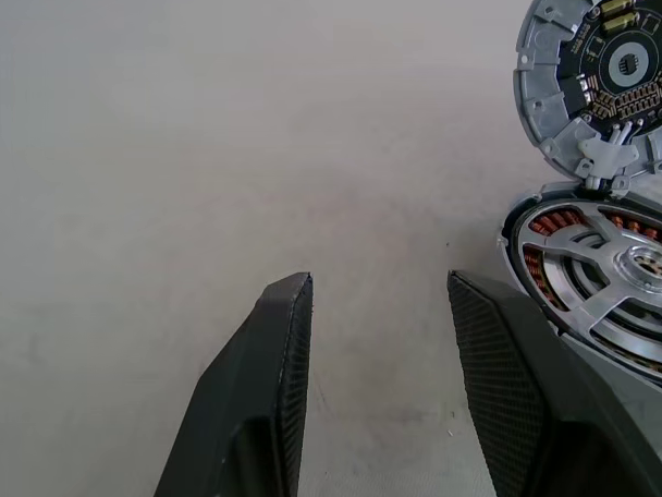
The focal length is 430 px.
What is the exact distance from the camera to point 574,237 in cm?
17.4

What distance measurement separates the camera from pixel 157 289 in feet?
0.579

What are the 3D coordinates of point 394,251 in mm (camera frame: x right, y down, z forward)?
(31, 1, 207)

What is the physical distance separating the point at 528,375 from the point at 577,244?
0.130 meters

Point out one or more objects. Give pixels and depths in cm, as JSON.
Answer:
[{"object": "spoked rotor", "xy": [626, 294], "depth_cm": 15.0}]

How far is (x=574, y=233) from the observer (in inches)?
6.90

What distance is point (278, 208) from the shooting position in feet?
0.717

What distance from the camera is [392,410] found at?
147 mm

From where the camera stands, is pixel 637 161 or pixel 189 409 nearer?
pixel 189 409

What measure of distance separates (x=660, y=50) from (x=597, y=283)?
0.303 ft

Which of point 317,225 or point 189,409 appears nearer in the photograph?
point 189,409

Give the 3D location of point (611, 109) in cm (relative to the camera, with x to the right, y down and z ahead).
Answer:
(11.5, -5.7, 17.2)

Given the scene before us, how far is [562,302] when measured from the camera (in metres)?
0.151

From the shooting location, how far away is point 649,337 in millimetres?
145

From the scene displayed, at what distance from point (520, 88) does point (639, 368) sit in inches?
4.51

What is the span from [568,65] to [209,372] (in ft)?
0.589

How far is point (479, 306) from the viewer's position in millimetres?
82

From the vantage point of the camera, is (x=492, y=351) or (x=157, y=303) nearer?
(x=492, y=351)
